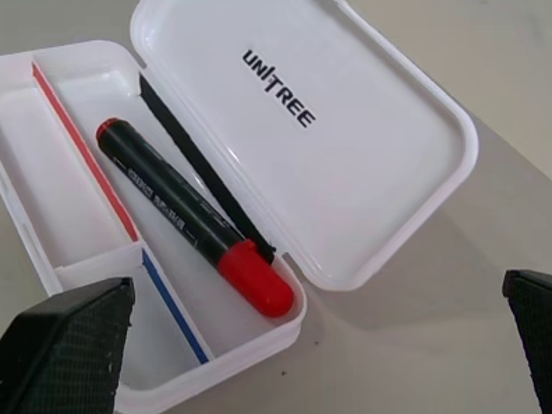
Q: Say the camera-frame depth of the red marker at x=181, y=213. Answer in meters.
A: roughly 0.23 meters
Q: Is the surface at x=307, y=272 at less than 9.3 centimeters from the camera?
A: no
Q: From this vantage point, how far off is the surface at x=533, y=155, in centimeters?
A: roughly 34 centimeters
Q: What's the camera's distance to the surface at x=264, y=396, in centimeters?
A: roughly 20 centimeters
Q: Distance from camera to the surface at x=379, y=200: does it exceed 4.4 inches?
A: yes
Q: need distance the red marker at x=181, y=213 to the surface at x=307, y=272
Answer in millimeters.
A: roughly 57 millimeters
